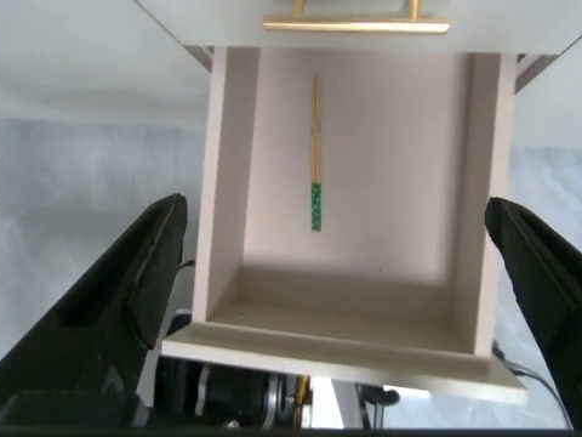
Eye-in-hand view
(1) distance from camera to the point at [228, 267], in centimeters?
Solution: 54.7
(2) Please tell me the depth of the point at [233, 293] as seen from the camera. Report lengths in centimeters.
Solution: 57.7
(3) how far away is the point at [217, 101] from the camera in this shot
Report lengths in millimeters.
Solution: 458
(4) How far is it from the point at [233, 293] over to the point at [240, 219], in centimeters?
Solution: 10.8
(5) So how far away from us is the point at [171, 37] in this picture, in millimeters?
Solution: 424
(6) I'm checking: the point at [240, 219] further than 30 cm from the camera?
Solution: Yes
